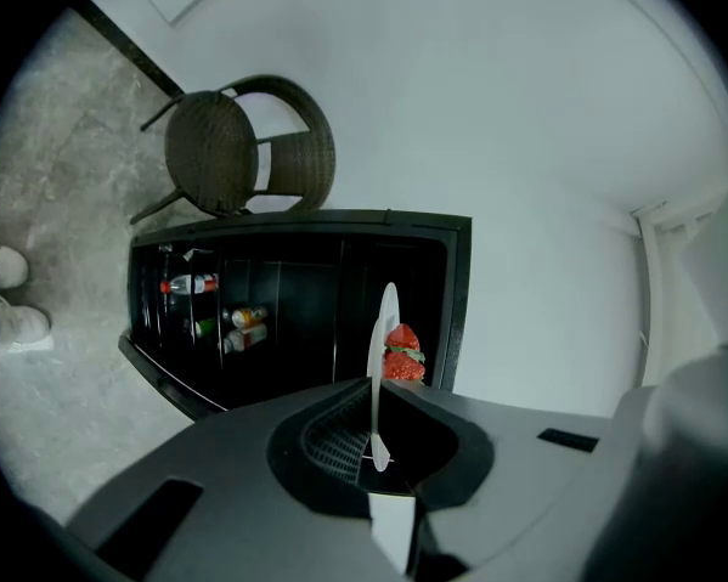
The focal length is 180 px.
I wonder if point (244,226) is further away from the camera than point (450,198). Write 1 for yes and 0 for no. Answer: 0
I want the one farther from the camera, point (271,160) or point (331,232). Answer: point (271,160)
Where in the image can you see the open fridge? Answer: (298,303)
